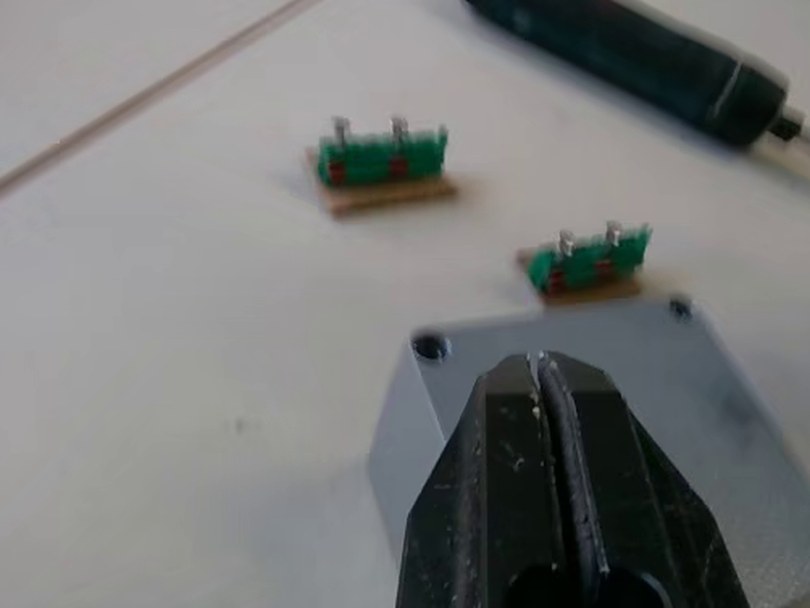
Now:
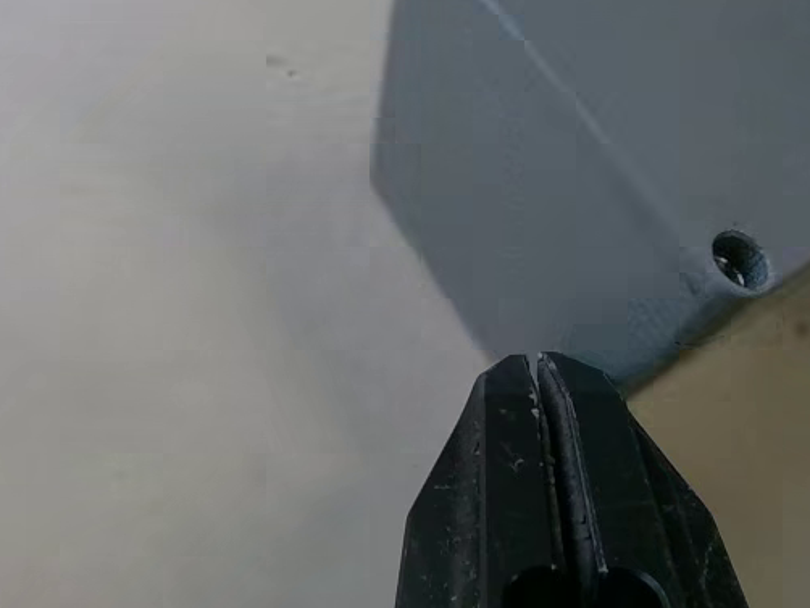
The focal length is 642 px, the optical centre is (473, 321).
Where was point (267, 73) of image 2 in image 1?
[225, 438]
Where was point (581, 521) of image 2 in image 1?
on the gripper
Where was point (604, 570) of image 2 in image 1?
on the gripper
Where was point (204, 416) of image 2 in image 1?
out of view
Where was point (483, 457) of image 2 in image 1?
on the gripper
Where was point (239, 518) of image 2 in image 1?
out of view
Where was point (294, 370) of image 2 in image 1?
out of view
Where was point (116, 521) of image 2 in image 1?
out of view
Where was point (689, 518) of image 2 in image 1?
on the gripper
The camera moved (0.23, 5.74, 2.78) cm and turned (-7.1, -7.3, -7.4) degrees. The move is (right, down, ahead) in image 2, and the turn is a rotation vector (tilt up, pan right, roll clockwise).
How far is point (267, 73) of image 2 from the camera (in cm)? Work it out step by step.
Match in image 1: (225, 438)
Lens distortion: small
Corrected for the turn = (225, 438) rotated by (7.1, 7.3, 7.4) degrees = (310, 328)
Shift in y = 328 - 73 = 255 px
Pixels from centre = 328 - 321 = 7 px
Depth = (focal length × move down - pixels from centre × move ahead) / shift = (642 × 5.74 - 7 × 2.78) / 255 = (3685.08 - 19.46) / 255 = 3665.62 / 255 = 14.4 cm
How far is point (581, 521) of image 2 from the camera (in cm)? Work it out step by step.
Match in image 1: it moves with the camera, so can't triangulate
Estimated depth ≈ 6.4 cm
